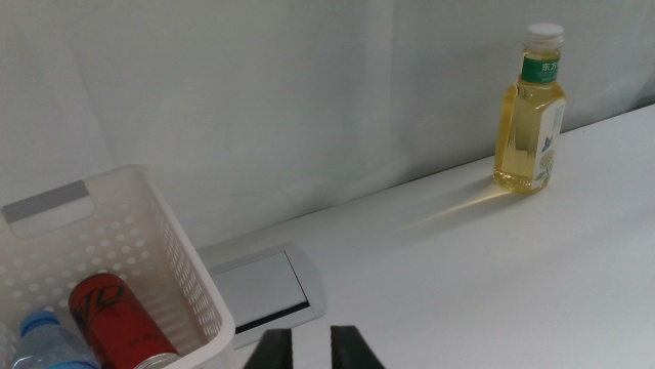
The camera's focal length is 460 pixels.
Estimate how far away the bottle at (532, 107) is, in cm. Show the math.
Real size ≈ 20.0 cm
Edges: (516, 192), (548, 24)
Size in pixels = sqrt((548 - 516)^2 + (192 - 24)^2) = 171 px
Depth = focal length * real size / size in pixels = 460 * 20.0 / 171 = 53.8 cm
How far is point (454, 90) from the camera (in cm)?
58.3
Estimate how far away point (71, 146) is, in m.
0.434
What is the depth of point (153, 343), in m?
0.375
